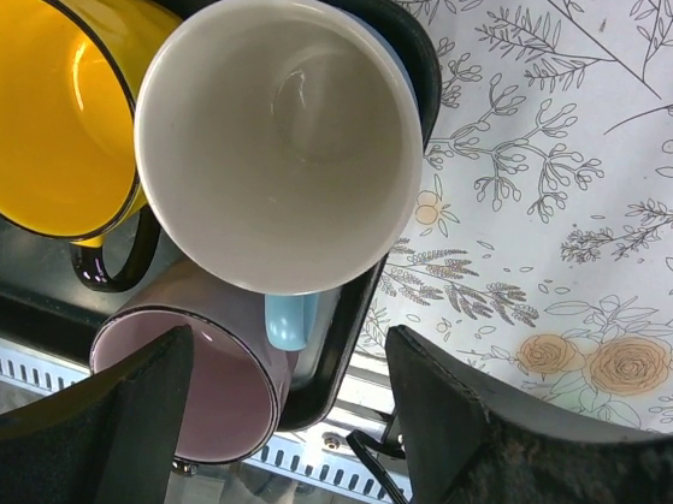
**What forward distance along the approach axis separates the fingertips from the blue handle at x=290, y=320 (meters)? Round it. Use a full sentence.**
Counting only the direction the gripper points, the blue handle at x=290, y=320 is ahead of the jaw tips by 0.01 meters.

**Work out how far the gripper fingertips are from the light blue cup at x=278, y=134. (Unit: meters) Round it. Use a full sentence.**
Distance from the claw tips to the light blue cup at x=278, y=134 is estimated at 0.11 meters.

**What forward advance puts the fingertips level with the metal rail at x=300, y=470 (meters)? Round it. Use a full sentence.**
Only counting the approach direction, the metal rail at x=300, y=470 is forward of the fingertip plane by 0.03 meters.

